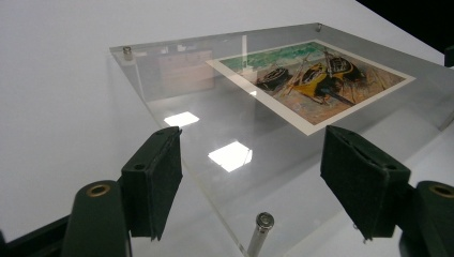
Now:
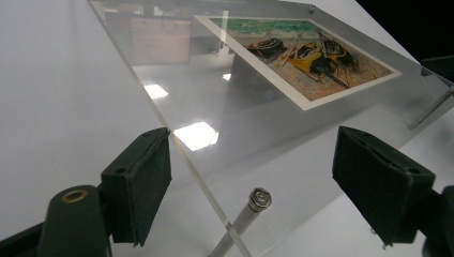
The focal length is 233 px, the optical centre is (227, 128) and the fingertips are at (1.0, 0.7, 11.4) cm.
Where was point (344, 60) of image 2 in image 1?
[350, 76]
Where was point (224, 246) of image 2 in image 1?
out of view
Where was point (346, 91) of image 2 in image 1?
[351, 108]
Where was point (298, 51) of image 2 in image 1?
[303, 77]
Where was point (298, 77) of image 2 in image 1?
[302, 103]
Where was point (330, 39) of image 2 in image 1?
[336, 56]
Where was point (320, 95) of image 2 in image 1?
[324, 118]
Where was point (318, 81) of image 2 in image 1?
[322, 104]
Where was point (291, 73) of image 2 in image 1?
[296, 100]
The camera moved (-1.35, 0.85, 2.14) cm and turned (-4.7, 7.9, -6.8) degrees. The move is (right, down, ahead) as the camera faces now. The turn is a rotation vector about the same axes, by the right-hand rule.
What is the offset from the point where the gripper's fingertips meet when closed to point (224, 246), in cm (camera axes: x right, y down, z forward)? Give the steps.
Match in image 1: out of view, so can't triangulate
Estimated depth ≈ 11.2 cm
Right of the camera = (x - centre x) * depth / focal length = (224 - 227) * 11.2 / 233 = -0.1 cm
Down from the camera = (y - centre y) * depth / focal length = (246 - 128) * 11.2 / 233 = 5.7 cm
From the fingertips = (right, down, depth) - fingertips = (-0.1, 5.7, 11.2) - (1.0, 0.7, 11.4) = (-1.1, 5.0, -0.2) cm
Is that point where the fingertips would close? no
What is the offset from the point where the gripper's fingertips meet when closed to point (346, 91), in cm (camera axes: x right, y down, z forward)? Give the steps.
Match in image 1: (351, 108)
Lens distortion: small
Corrected for the turn = (351, 108) rotated by (4.7, -7.9, 6.8) degrees = (316, 103)
Parallax in x = 316 - 346 = -30 px
Pixels from centre = 316 - 227 = 89 px
Depth = (focal length * move right - pixels from centre * move ahead) / parallax = (233 * (-1.35) - 89 * 2.14) / (-30) = (-314.55 - 190.46) / (-30) = -505.01 / (-30) = 16.8 cm
Right of the camera = (x - centre x) * depth / focal length = (346 - 227) * 16.8 / 233 = 8.6 cm
Down from the camera = (y - centre y) * depth / focal length = (91 - 128) * 16.8 / 233 = -2.7 cm
From the fingertips = (right, down, depth) - fingertips = (8.6, -2.7, 16.8) - (1.0, 0.7, 11.4) = (7.6, -3.4, 5.4) cm
Is that point where the fingertips would close? no
